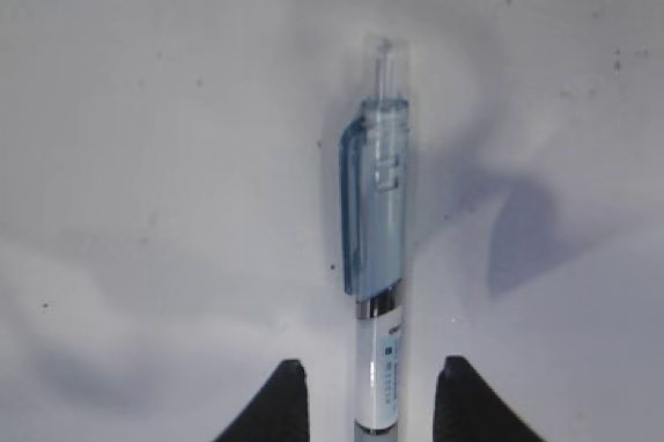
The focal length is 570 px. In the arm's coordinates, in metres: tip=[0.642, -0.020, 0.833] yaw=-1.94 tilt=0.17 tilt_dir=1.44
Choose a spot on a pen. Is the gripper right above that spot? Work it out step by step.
Pen: pixel (381, 301)
Spot straight below the gripper: (379, 319)
Gap right in the image ≈ 0.000 m
Gap up in the image ≈ 0.005 m
Image right, in the arm's axes = (cos(yaw), sin(yaw)) = (cos(-1.94), sin(-1.94)) = (-0.361, -0.933)
Image up, in the arm's axes = (-sin(yaw), cos(yaw)) = (0.933, -0.361)
Move = gap right · image right + gap up · image up = 0.000 · (-0.361, -0.933) + 0.005 · (0.933, -0.361) = (0.005, -0.002) m
Goal = tip + move = (0.642, -0.020) + (0.005, -0.002) = (0.647, -0.022) m
Distance to move = √(0.005² + (-0.002)²) = 0.005 m
Lined up (within 0.02 m)? 0.005 < 0.02, so yes
